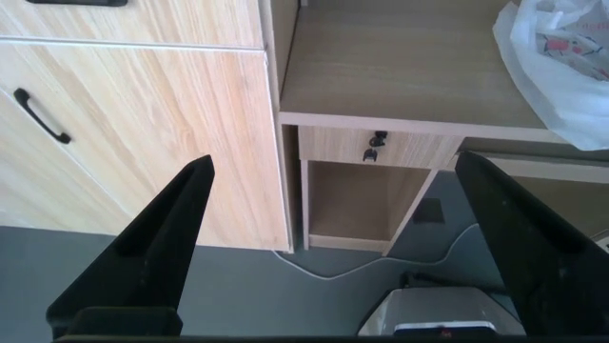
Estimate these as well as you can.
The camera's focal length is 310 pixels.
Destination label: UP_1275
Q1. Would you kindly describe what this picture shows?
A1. Two dark gripper jaws frame a view of light wood-grain furniture with black handles, a white plastic bag on a surface, and a grey floor with a cable running across it.

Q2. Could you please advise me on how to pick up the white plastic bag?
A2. Pinch it gently and lift slowly.

Q3. How far back from the lens is the bag seen at (561, 67)? Give it in cm. No need to be exact. Leave out the unit.
A3. 39

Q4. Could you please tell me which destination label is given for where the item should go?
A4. The destination label is UP_1275.

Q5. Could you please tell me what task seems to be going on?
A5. A gripper with open jaws seems to be moving around a desk and cabinet, but the exact task isn't clear.

Q6. Quick check: how far is the surface at (444, 102) from the surface at (59, 122)? Give it in cm. No need to be exact. Leave out the unit.
A6. 60

